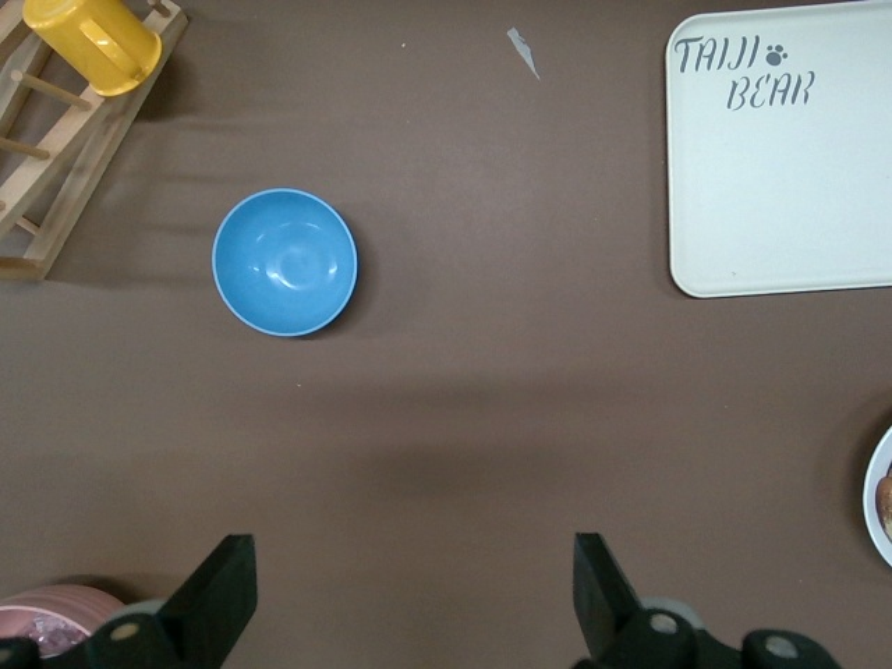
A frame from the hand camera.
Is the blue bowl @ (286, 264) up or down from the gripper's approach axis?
Up.

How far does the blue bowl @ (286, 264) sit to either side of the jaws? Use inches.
Left by 6.0 inches.

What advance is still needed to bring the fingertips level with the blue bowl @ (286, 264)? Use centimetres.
37.9 centimetres.

